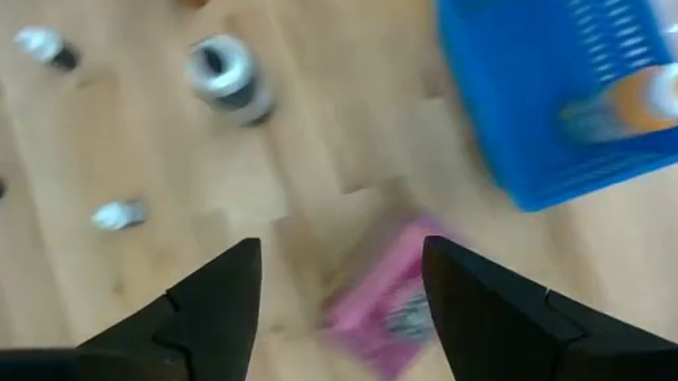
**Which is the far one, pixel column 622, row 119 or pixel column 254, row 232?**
Pixel column 254, row 232

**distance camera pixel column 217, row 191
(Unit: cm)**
31.3 cm

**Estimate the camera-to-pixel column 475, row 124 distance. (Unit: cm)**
31.7 cm

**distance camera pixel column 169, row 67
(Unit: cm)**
31.6 cm

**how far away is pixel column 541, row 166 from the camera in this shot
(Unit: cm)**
31.6 cm

